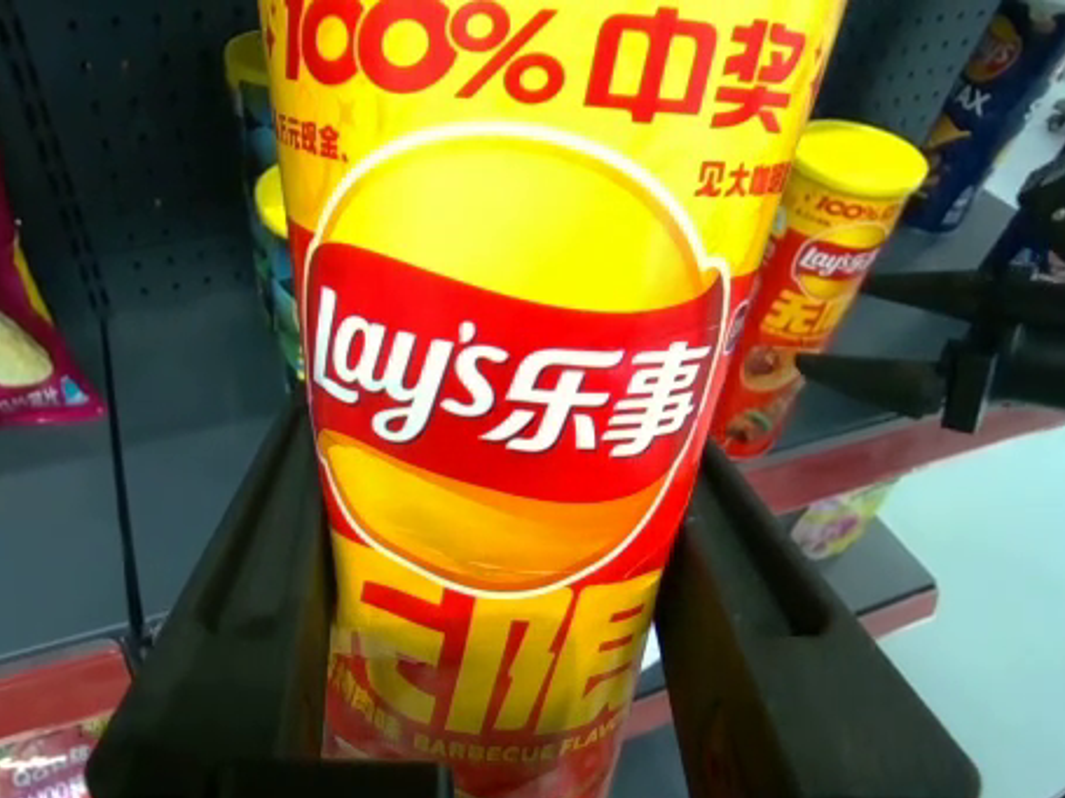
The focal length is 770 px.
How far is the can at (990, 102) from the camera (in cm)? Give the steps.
True size ≈ 6.3 cm
Opposite edges: (958, 82), (1023, 124)
Apparent size = √((1023 - 958)² + (124 - 82)²) = 77 px
Depth = focal length × true size / apparent size = 770 × 6.3 / 77 = 63.0 cm
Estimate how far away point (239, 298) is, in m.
0.608
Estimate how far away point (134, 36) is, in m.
0.485
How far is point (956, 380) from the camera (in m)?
0.432
